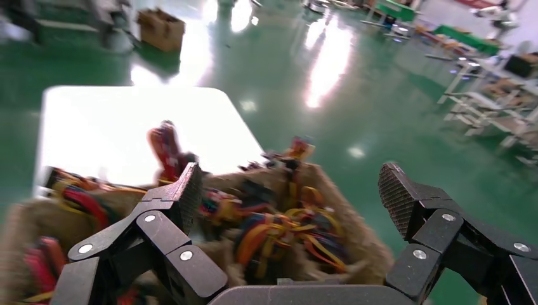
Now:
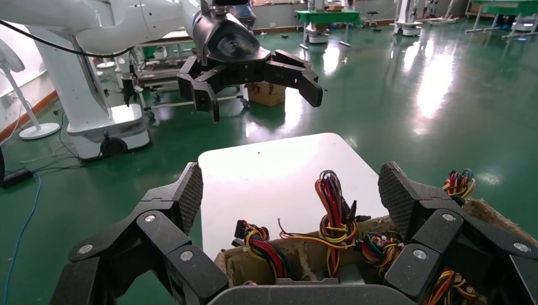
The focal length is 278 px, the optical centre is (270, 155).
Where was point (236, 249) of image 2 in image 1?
[43, 201]
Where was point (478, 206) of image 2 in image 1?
[314, 170]
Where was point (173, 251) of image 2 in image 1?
on the gripper
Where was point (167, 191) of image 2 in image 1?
on the gripper
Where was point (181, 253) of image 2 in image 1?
on the gripper
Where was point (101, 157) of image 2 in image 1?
out of view
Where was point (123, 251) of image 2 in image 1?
on the gripper
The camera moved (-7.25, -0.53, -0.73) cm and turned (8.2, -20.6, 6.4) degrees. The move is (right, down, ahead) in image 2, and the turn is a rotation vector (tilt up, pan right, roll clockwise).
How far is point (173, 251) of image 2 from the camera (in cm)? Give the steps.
In image 1: it moves with the camera, so can't triangulate
Depth ≈ 8.2 cm
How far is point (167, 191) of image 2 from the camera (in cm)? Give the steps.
In image 1: it moves with the camera, so can't triangulate
Depth ≈ 11.7 cm
